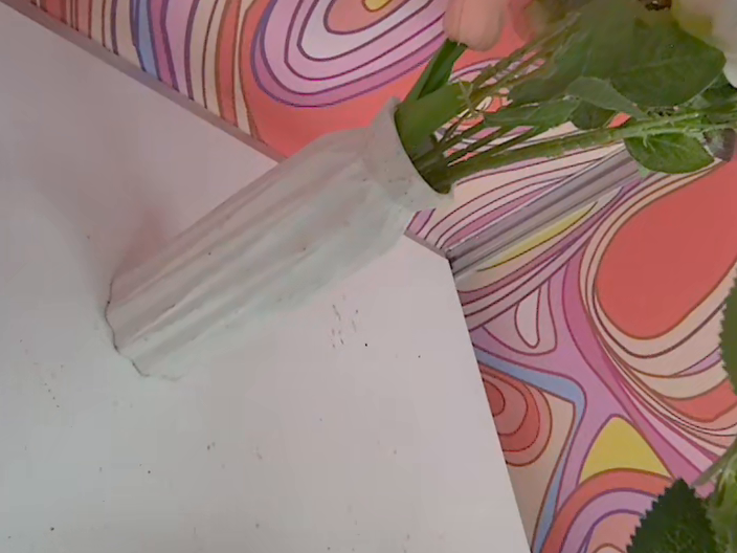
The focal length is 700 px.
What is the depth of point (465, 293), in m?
1.071
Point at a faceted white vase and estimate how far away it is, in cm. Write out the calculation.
Position in the image: (324, 213)
Endpoints: (235, 194), (304, 301)
Size in the image = √((304 − 235)² + (301 − 194)²) = 127 px
True size ≈ 7.5 cm
Depth = focal length × true size / size in the image = 700 × 7.5 / 127 = 41.3 cm
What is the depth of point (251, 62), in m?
0.685
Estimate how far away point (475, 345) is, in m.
1.036
